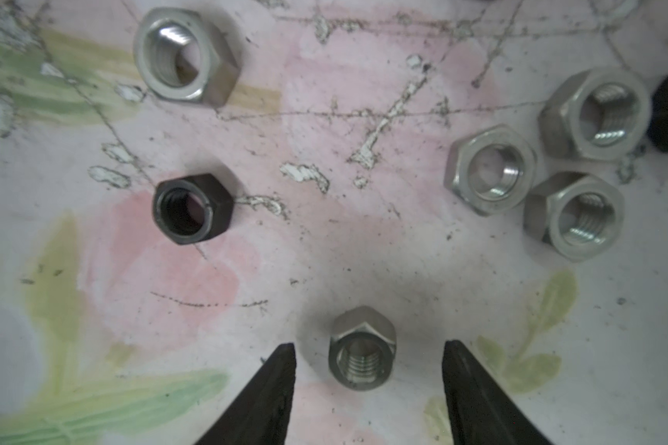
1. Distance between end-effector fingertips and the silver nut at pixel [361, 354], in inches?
0.2 inches, roughly.
